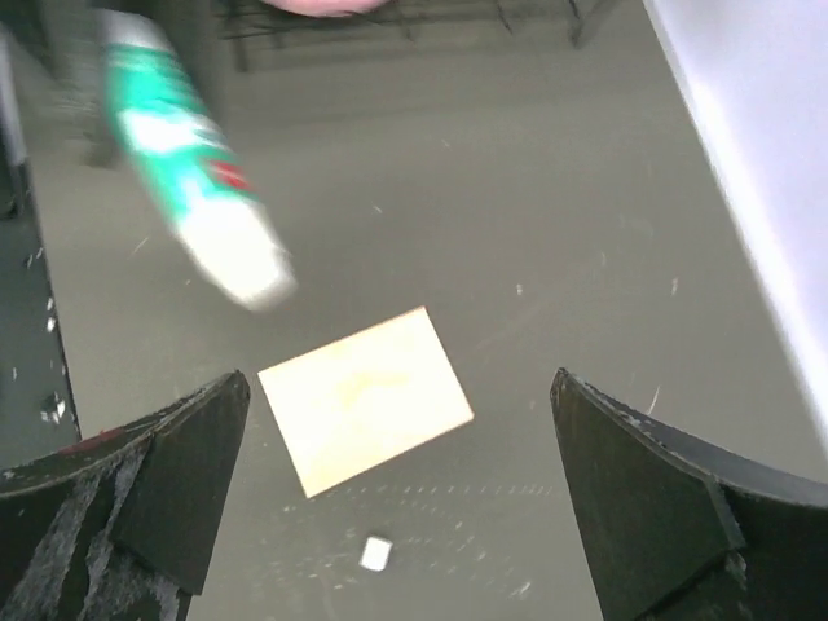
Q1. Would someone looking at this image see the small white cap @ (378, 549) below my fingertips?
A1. yes

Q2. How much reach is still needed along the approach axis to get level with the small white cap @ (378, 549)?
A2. 1.5 inches

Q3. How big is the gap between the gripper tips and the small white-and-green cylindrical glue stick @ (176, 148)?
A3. 3.4 inches

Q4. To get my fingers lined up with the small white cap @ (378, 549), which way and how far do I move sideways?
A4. 1.0 inches to the left

